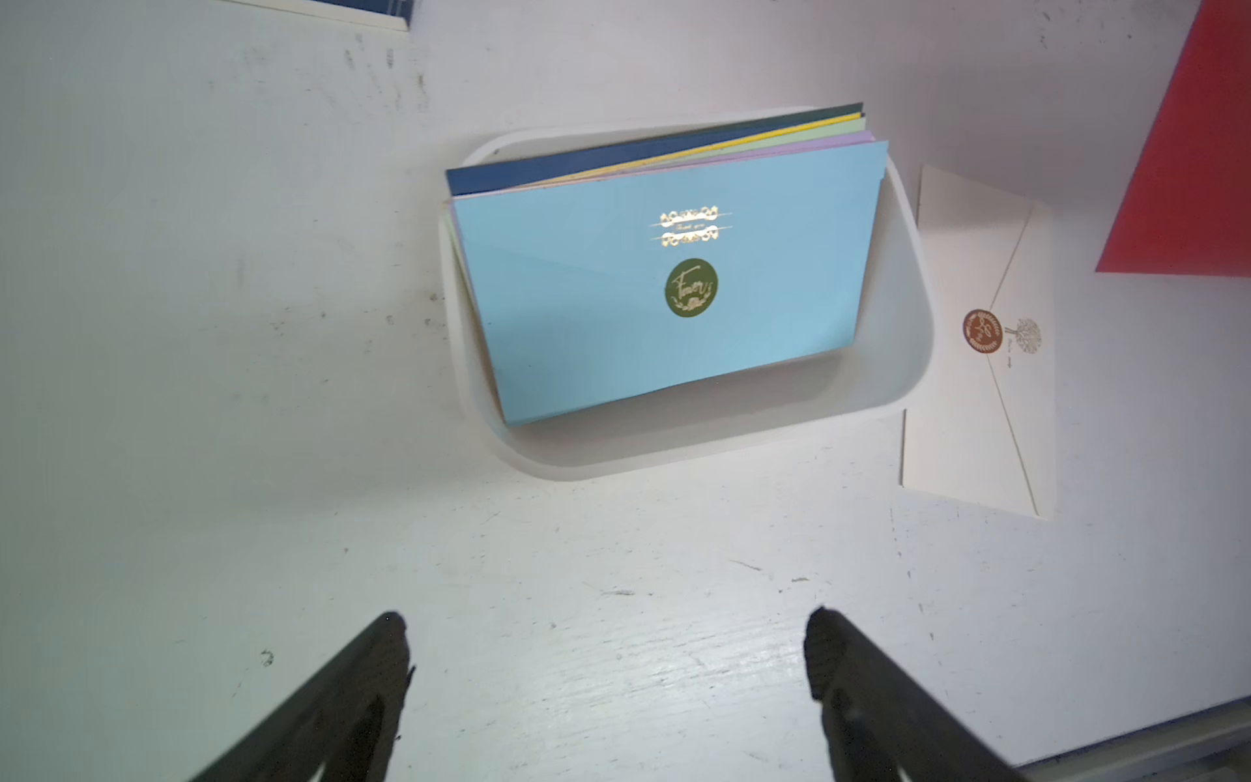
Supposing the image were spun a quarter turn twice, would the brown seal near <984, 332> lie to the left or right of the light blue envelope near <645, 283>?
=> Left.
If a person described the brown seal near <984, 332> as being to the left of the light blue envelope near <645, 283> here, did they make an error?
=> Yes.
